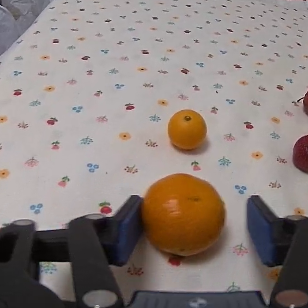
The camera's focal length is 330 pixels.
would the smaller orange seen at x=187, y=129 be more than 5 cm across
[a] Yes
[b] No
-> [b]
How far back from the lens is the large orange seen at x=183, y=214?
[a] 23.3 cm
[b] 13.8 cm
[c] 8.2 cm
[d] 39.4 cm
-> [b]
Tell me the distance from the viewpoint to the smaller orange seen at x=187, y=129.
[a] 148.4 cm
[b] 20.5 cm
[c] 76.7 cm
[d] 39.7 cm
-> [b]
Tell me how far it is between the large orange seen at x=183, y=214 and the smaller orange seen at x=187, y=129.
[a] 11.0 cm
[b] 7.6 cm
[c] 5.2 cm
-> [b]
